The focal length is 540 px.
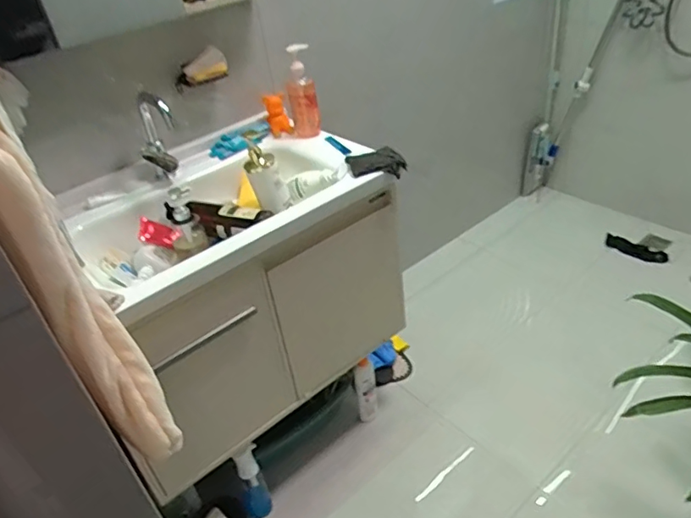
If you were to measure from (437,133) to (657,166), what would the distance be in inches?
36.60

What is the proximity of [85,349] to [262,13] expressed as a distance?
102.6 cm

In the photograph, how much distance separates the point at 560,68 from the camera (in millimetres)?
2328

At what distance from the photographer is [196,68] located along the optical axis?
4.388ft

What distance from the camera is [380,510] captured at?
4.860 feet

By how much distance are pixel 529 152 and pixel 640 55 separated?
2.033 feet

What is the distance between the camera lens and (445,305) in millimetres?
2077

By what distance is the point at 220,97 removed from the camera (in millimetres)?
1550

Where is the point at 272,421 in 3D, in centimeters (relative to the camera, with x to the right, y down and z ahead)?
(-17.6, 39.1, 129.9)

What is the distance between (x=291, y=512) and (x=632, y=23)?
2042mm

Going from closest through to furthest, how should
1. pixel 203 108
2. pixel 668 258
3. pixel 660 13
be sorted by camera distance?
1. pixel 203 108
2. pixel 660 13
3. pixel 668 258

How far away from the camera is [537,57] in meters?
2.339

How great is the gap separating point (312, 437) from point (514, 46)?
178.3 centimetres

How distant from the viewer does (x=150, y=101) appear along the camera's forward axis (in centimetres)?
124.5

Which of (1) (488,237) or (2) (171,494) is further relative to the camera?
(1) (488,237)

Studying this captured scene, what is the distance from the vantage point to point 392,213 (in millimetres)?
1321

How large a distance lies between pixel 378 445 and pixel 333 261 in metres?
0.672

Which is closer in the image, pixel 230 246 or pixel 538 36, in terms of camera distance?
pixel 230 246

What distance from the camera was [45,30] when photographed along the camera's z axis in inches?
87.51

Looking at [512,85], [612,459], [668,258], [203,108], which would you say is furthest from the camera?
[512,85]

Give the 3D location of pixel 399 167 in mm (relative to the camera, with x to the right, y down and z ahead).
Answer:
(122, -209, 1228)

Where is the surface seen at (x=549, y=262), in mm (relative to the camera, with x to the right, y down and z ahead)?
(827, 15, 2196)

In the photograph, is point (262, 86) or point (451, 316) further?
point (451, 316)
